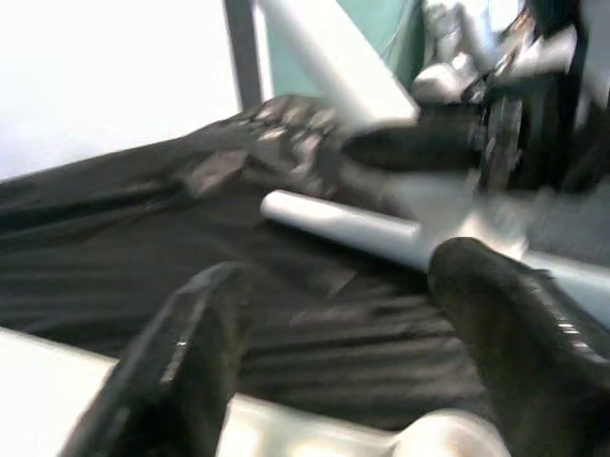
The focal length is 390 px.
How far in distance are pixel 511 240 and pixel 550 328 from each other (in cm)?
17.1

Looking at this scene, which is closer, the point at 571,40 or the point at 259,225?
the point at 571,40

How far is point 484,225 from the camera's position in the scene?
0.700 ft

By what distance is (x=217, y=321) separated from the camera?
74 millimetres

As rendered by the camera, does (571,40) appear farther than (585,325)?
Yes

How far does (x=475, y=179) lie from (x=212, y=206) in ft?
0.851

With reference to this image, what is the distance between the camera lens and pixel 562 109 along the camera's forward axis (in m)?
0.162

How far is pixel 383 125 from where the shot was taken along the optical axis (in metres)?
0.196

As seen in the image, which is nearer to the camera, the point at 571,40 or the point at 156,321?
the point at 156,321

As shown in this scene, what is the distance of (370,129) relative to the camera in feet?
0.648

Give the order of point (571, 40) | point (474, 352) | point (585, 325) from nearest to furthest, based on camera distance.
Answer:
point (585, 325), point (474, 352), point (571, 40)

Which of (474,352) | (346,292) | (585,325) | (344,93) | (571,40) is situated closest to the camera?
(585,325)

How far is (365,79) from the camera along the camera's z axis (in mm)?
207

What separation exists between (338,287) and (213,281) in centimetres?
21.8

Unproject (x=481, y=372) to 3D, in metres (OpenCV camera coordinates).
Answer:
(0.035, 0.030, 0.079)

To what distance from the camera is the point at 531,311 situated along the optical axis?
0.214 feet

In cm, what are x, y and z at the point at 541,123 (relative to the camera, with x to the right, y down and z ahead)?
(9.8, -4.5, 16.2)

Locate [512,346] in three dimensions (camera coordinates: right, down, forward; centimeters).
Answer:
(3.6, 2.1, 6.9)

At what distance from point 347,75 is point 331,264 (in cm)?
15.3

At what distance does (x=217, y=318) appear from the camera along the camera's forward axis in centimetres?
7.5

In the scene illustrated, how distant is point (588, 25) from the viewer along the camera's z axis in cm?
15.4

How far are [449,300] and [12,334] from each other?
0.276 meters

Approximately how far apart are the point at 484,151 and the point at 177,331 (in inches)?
6.03
